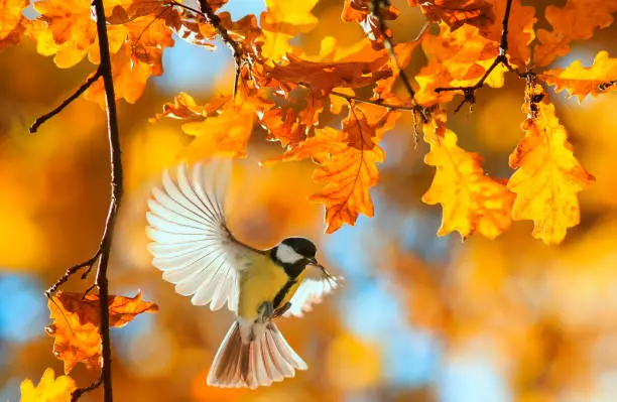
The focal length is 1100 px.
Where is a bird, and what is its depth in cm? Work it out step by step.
Location: (233, 275)
Edge pixels: (166, 170), (293, 376)
Size in the image = sqrt((293 - 166)**2 + (376 - 170)**2) = 242 px
Real size ~ 15.2 cm
Depth = focal length * real size / size in the image = 1100 * 15.2 / 242 = 69.1 cm
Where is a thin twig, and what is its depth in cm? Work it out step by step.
Location: (66, 102)
Edge pixels: (30, 131), (100, 73)
Size in the image = sqrt((100 - 30)**2 + (131 - 73)**2) = 91 px
Real size ~ 4.7 cm
Depth = focal length * real size / size in the image = 1100 * 4.7 / 91 = 56.8 cm
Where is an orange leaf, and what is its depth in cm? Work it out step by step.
Location: (546, 173)
Edge pixels: (536, 85), (552, 242)
Size in the image = sqrt((552 - 536)**2 + (242 - 85)**2) = 158 px
Real size ~ 9.6 cm
Depth = focal length * real size / size in the image = 1100 * 9.6 / 158 = 66.8 cm
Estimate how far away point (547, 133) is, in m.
0.665
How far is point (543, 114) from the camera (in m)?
0.660
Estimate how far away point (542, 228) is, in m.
0.667
